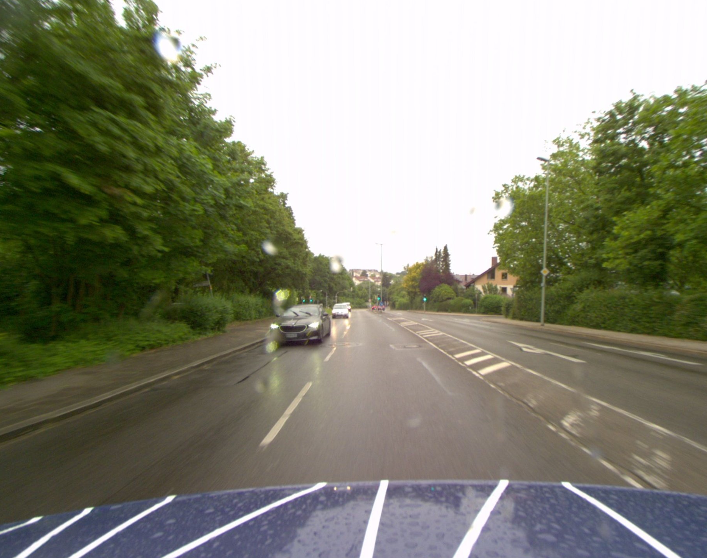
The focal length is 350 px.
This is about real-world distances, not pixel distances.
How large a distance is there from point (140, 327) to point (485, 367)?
10408 millimetres

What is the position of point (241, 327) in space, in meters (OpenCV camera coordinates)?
(-6.65, 3.03, 22.22)

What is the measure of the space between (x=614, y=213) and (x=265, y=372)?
17.8 metres

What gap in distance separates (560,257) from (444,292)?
30371mm

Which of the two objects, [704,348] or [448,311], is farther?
[448,311]

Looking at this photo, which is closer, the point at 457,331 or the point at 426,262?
the point at 457,331

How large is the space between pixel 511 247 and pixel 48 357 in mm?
24765

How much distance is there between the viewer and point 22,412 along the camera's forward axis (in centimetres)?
579

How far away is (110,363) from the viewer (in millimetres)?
9285

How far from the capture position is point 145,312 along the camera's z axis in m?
12.9

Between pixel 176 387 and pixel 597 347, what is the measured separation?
13.7 meters

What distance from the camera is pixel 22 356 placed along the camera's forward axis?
24.2 ft

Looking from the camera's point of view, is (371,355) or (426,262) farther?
(426,262)

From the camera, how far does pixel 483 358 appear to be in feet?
31.1

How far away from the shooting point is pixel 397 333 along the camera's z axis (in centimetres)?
1790

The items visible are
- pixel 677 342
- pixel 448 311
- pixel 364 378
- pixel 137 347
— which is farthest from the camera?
pixel 448 311

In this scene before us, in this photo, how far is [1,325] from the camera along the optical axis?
8981 mm

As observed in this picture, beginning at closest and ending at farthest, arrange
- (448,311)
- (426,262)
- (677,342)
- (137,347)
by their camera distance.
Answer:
(137,347)
(677,342)
(448,311)
(426,262)

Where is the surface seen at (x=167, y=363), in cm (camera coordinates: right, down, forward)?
(-490, 230, 985)

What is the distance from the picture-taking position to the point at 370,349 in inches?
468

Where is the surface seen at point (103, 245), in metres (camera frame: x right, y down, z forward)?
(-4.85, -0.63, 7.53)

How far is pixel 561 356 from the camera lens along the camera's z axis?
999 centimetres

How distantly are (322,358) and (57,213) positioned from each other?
262 inches
